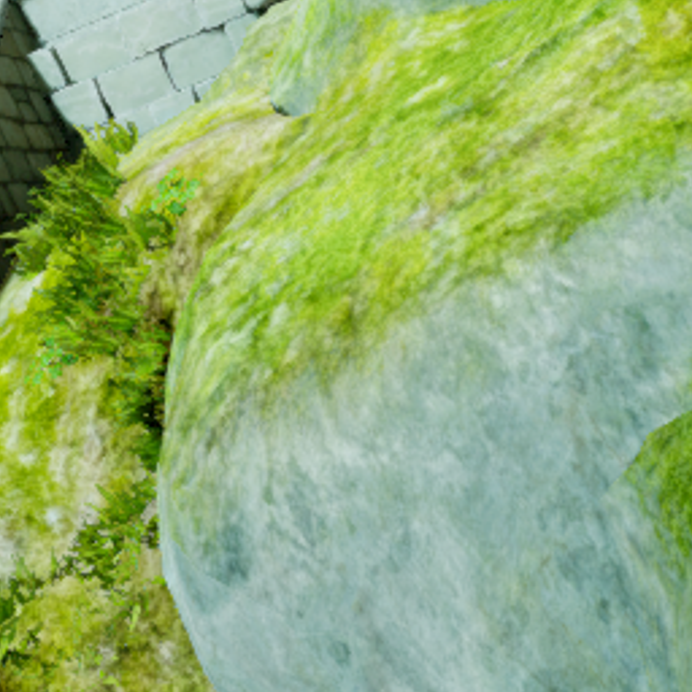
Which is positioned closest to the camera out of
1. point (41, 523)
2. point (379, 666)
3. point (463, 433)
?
point (463, 433)

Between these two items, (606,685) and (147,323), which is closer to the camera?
(606,685)

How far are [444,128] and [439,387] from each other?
1.65 metres

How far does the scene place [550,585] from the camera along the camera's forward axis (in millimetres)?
3011

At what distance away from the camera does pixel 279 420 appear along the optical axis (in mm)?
3471

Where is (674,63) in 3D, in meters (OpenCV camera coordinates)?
(1.34, -1.16, 3.33)

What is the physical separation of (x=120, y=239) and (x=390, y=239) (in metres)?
2.71

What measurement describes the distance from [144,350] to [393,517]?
2.97 meters

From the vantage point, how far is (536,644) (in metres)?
2.96

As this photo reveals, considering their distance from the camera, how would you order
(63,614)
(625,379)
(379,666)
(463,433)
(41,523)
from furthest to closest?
(41,523)
(63,614)
(379,666)
(463,433)
(625,379)

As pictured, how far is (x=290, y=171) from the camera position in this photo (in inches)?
205

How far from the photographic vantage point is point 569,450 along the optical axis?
9.58 feet

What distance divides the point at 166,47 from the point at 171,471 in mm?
6187

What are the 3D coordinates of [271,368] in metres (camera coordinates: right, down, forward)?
(-0.27, 0.09, 3.64)

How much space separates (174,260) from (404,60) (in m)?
1.99

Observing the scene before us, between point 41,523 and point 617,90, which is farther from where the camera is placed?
point 41,523

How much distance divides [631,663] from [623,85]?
2.25 m

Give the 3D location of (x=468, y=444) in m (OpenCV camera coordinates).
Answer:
(0.45, 0.35, 3.02)

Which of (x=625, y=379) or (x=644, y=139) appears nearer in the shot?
(x=625, y=379)

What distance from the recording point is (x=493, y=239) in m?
3.14

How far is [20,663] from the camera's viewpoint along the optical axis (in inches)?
198

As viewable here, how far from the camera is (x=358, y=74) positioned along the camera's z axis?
19.3 feet

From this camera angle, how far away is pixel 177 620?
513 centimetres
